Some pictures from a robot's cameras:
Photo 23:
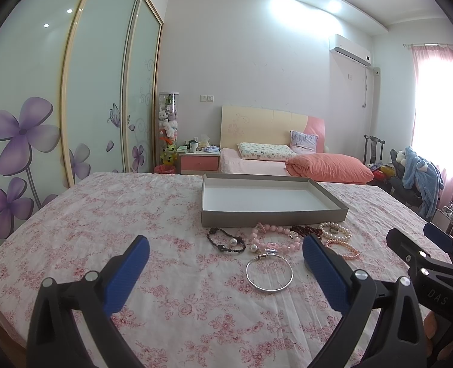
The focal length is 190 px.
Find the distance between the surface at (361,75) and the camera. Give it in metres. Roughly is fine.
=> 2.1 m.
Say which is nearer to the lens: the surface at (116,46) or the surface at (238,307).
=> The surface at (238,307).
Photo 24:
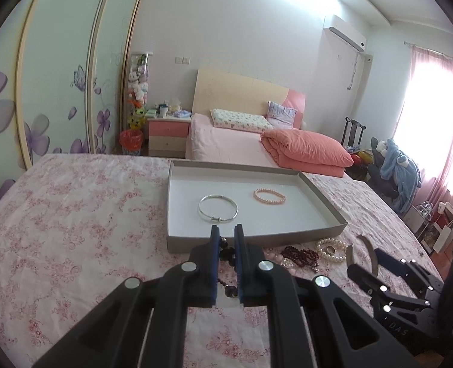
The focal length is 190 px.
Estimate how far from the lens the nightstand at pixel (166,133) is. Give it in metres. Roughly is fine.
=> 1.9 m.
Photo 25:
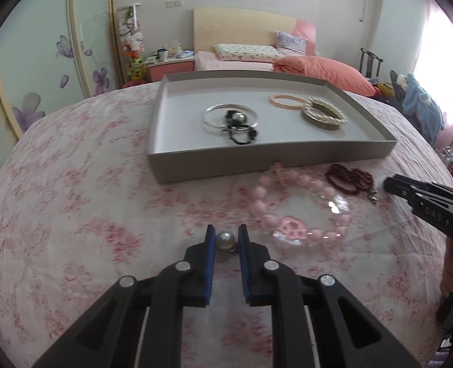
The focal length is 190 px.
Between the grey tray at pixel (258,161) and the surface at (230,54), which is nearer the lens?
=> The grey tray at pixel (258,161).
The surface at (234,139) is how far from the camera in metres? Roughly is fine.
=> 0.2 m.
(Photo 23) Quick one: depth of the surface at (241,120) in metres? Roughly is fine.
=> 2.3 m.
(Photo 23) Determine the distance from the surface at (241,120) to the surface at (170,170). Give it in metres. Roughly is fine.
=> 1.1 m.
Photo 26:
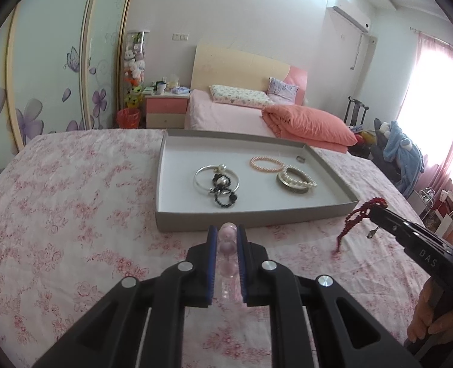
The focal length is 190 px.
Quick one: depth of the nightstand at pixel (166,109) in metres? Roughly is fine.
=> 1.8 m.
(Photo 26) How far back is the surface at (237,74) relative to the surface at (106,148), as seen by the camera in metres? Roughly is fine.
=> 1.6 m.
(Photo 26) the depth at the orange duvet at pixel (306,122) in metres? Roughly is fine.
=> 1.2 m.
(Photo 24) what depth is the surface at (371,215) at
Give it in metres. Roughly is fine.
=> 0.4 m.
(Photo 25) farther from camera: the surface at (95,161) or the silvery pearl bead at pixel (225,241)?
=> The surface at (95,161).
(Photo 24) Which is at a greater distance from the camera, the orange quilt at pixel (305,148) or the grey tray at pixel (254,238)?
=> The orange quilt.
